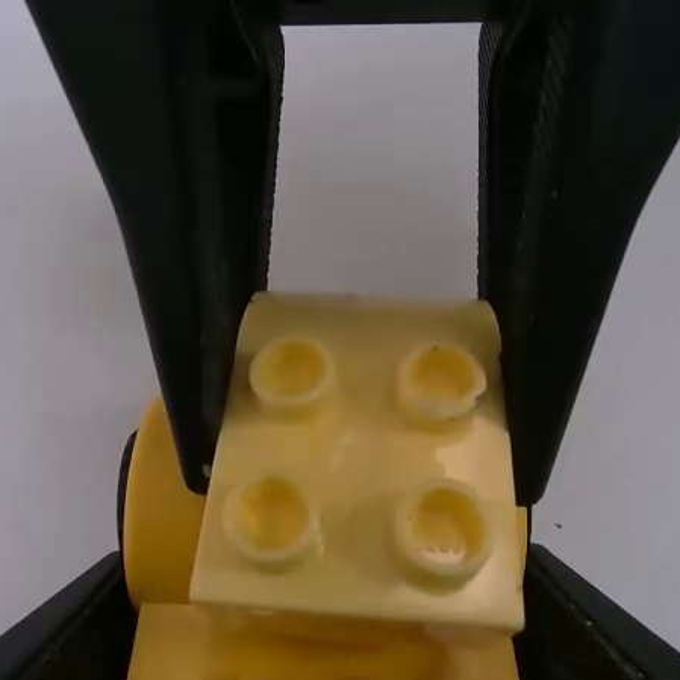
the pale yellow brick @ (355, 456) less than 6 cm from the end effector fingertips
(Y/N) -> Y
